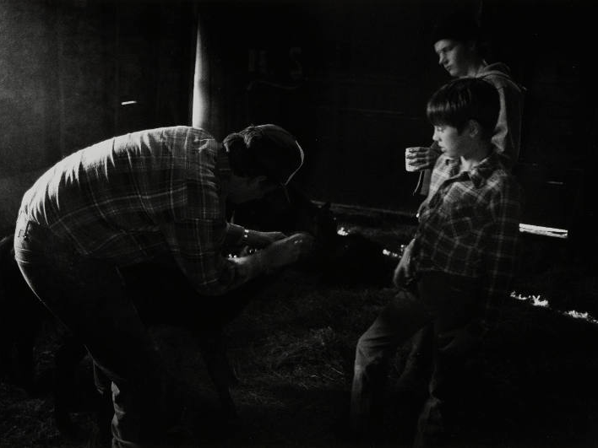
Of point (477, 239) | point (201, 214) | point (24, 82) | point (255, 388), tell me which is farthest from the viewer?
point (24, 82)

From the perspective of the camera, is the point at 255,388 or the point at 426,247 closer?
the point at 426,247

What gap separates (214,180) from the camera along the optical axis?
2.23 m

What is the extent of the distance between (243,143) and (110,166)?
60 centimetres

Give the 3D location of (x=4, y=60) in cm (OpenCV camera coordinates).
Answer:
(-247, -137, 435)

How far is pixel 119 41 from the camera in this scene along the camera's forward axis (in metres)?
5.74

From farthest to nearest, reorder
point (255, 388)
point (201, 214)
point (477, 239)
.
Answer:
point (255, 388) → point (477, 239) → point (201, 214)

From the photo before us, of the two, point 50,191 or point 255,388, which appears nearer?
point 50,191

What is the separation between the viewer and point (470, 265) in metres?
2.64

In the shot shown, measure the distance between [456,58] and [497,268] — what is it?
1.90 metres

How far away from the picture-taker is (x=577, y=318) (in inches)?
201

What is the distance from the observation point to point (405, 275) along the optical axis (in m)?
2.85

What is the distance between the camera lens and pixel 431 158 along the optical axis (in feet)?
11.4

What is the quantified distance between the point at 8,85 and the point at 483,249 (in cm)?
407

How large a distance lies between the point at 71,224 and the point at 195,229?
1.93ft

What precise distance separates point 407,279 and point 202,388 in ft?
5.37

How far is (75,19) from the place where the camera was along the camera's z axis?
16.5 ft

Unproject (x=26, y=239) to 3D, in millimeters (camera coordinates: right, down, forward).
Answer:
(-1227, 68, 2336)

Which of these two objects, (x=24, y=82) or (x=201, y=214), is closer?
(x=201, y=214)

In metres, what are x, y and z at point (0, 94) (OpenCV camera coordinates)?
(-2.52, -1.09, 4.38)

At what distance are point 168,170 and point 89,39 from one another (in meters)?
3.79

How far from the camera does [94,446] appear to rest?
2885 millimetres

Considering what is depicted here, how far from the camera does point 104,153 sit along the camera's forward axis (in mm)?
2321
